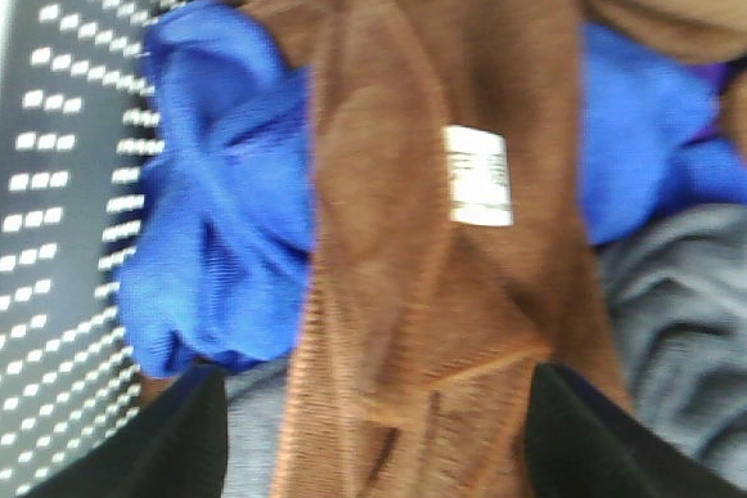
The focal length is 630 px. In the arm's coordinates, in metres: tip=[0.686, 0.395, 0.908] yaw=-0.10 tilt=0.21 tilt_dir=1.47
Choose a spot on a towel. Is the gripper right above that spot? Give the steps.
Towel: pixel (403, 299)
Going straight down, the gripper lands at: (373, 361)
Gap right in the image ~ 0.007 m
Gap up in the image ~ 0.014 m
Image right, in the arm's axes = (cos(yaw), sin(yaw)) = (cos(-0.10), sin(-0.10)) = (0.995, -0.100)
Image up, in the arm's axes = (-sin(yaw), cos(yaw)) = (0.100, 0.995)
Move = gap right * image right + gap up * image up = 0.007 * (0.995, -0.100) + 0.014 * (0.100, 0.995) = (0.008, 0.013) m
New position = tip + move = (0.686, 0.395) + (0.008, 0.013) = (0.694, 0.408) m
Length of the move = sqrt(0.008**2 + 0.013**2) = 0.015 m
Lined up (within 0.02 m)? 0.015 < 0.02, so yes
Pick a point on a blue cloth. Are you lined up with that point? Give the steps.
Blue cloth: pixel (217, 249)
Going straight down, the gripper lands at: (373, 361)
Gap right in the image ~ -0.053 m
Gap up in the image ~ 0.014 m
Image right, in the arm's axes = (cos(yaw), sin(yaw)) = (cos(-0.10), sin(-0.10)) = (0.995, -0.100)
Image up, in the arm's axes = (-sin(yaw), cos(yaw)) = (0.100, 0.995)
Move = gap right * image right + gap up * image up = -0.053 * (0.995, -0.100) + 0.014 * (0.100, 0.995) = (-0.051, 0.019) m
New position = tip + move = (0.686, 0.395) + (-0.051, 0.019) = (0.635, 0.414) m
Length of the move = sqrt((-0.051)**2 + 0.019**2) = 0.054 m
Lined up (within 0.02 m)? 0.054 >= 0.02, so no
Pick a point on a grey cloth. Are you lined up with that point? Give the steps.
Grey cloth: pixel (700, 313)
Going straight down, the gripper lands at: (373, 361)
Gap right in the image ~ 0.116 m
Gap up in the image ~ -0.006 m, after correcting for the viewing angle (in raw pixels, the point is above the landing spot)
Image right, in the arm's axes = (cos(yaw), sin(yaw)) = (cos(-0.10), sin(-0.10)) = (0.995, -0.100)
Image up, in the arm's axes = (-sin(yaw), cos(yaw)) = (0.100, 0.995)
Move = gap right * image right + gap up * image up = 0.116 * (0.995, -0.100) + (-0.006) * (0.100, 0.995) = (0.115, -0.018) m
New position = tip + move = (0.686, 0.395) + (0.115, -0.018) = (0.801, 0.377) m
Length of the move = sqrt(0.115**2 + (-0.018)**2) = 0.116 m
Lined up (within 0.02 m)? 0.116 >= 0.02, so no
